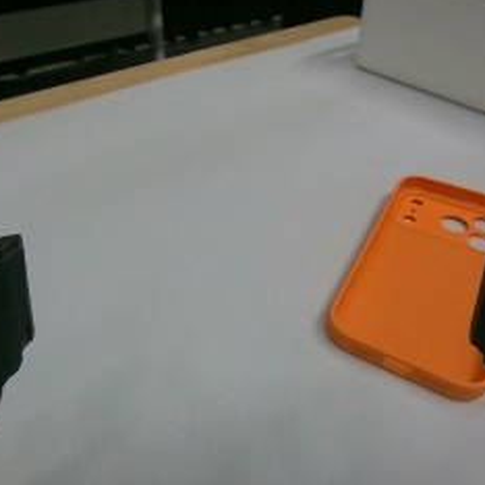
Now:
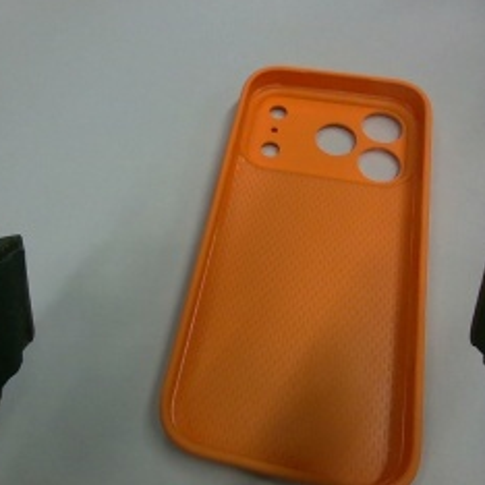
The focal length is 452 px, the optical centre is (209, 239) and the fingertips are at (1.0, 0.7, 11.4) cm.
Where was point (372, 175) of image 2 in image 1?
[477, 247]
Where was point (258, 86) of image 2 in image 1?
[406, 185]
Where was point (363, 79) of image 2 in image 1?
[479, 194]
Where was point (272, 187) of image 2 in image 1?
[410, 238]
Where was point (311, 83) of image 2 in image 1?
[442, 191]
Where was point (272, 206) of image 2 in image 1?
[408, 246]
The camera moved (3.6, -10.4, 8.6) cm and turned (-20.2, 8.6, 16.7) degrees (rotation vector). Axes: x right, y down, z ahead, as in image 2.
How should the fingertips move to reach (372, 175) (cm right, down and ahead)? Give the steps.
Match in image 1: (477, 247)
Lens distortion: small
Corrected for the turn = (477, 247) rotated by (20.2, -8.6, -16.7) degrees = (379, 18)
Disparity in y = 18 − 175 = -157 px
Pixels from centre = 18 − 239 = -221 px
Depth = (focal length × move down − pixels from centre × move ahead) ÷ disparity = (452 × (-10.4) − (-221) × 8.6) ÷ (-157) = (-4700.8 − (-1900.6)) ÷ (-157) = -2800.2 ÷ (-157) = 17.8 cm
Right of the camera = (x − centre x) × depth ÷ focal length = (372 − 209) × 17.8 ÷ 452 = 6.4 cm
Down from the camera = (y − centre y) × depth ÷ focal length = (175 − 239) × 17.8 ÷ 452 = -2.5 cm
Offset = (right, down, depth) − fingertips = (6.4, -2.5, 17.8) − (1.0, 0.7, 11.4) = (5.4, -3.2, 6.4) cm
If I closed now, would that point be between the fingertips? no
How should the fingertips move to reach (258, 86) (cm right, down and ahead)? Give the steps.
Match in image 1: (406, 185)
Lens distortion: small
Corrected for the turn = (406, 185) rotated by (20.2, -8.6, -16.7) degrees = (301, -34)
Disparity in y = -34 − 86 = -120 px
Pixels from centre = -34 − 239 = -273 px
Depth = (focal length × move down − pixels from centre × move ahead) ÷ disparity = (452 × (-10.4) − (-273) × 8.6) ÷ (-120) = (-4700.8 − (-2347.8)) ÷ (-120) = -2353 ÷ (-120) = 19.6 cm
Right of the camera = (x − centre x) × depth ÷ focal length = (258 − 209) × 19.6 ÷ 452 = 2.1 cm
Down from the camera = (y − centre y) × depth ÷ focal length = (86 − 239) × 19.6 ÷ 452 = -6.6 cm
Offset = (right, down, depth) − fingertips = (2.1, -6.6, 19.6) − (1.0, 0.7, 11.4) = (1.1, -7.3, 8.2) cm
If I closed now, would that point be between the fingertips? no
